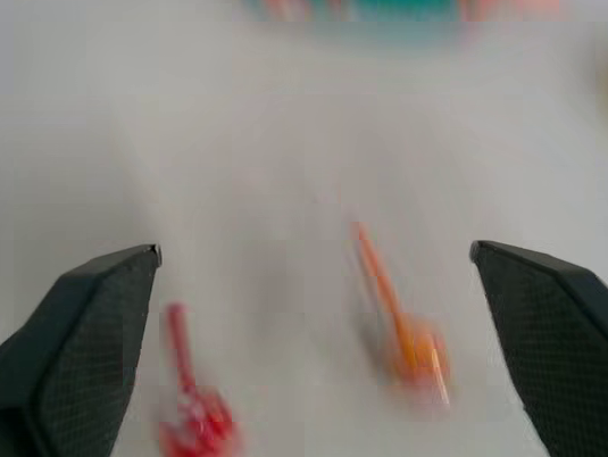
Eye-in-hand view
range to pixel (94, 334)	69 mm.
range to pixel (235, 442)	139 mm.
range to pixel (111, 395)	75 mm.
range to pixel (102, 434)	71 mm.
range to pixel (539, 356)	77 mm.
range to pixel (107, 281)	75 mm.
